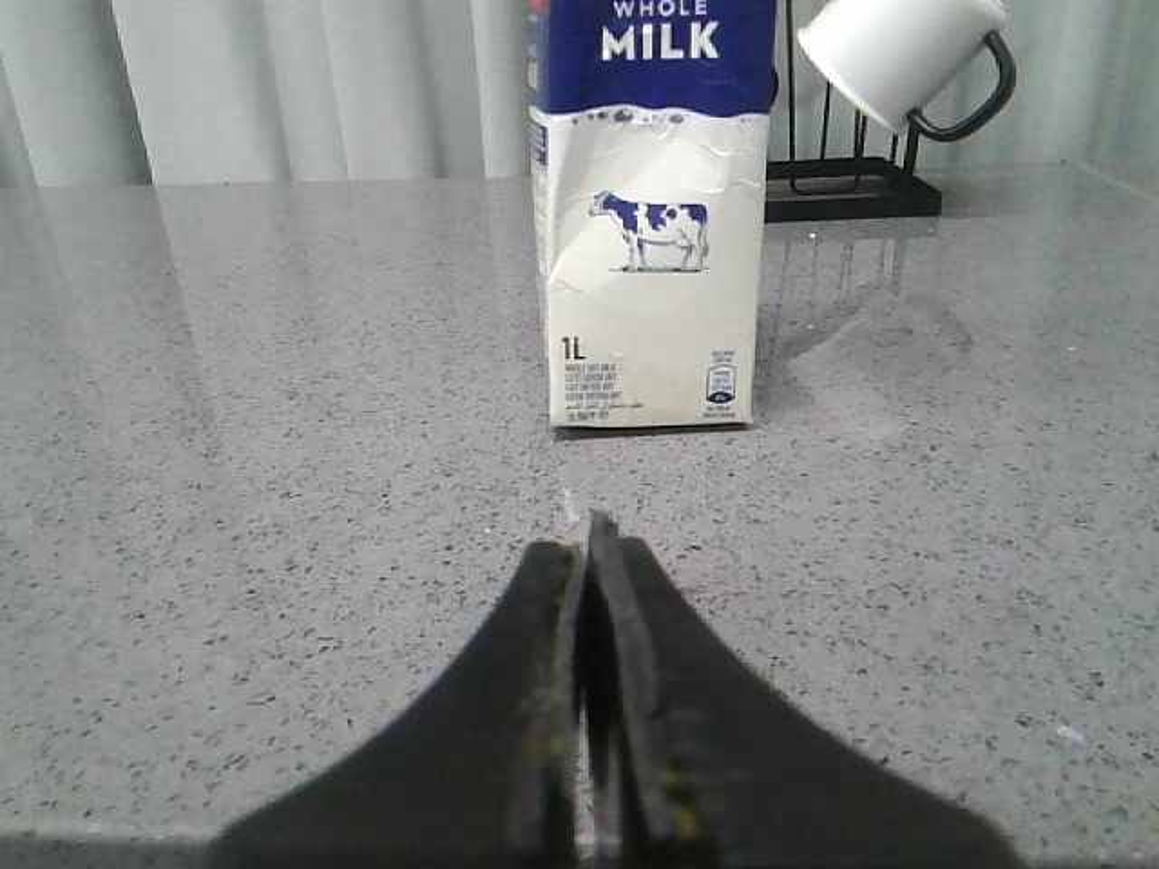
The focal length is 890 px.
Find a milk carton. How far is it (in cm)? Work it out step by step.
Pixel: (654, 89)
Edges: (535, 213), (761, 213)
Size in the image = 761 - 535 = 226 px
True size ~ 7.3 cm
Depth = focal length * true size / size in the image = 890 * 7.3 / 226 = 28.7 cm
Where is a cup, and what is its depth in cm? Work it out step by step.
Pixel: (888, 53)
Edges: (819, 70), (1015, 70)
Size in the image = 1015 - 819 = 196 px
True size ~ 10.8 cm
Depth = focal length * true size / size in the image = 890 * 10.8 / 196 = 49.0 cm
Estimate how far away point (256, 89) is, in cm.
72.4
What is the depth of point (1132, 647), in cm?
21.8
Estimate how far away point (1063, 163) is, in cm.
70.7
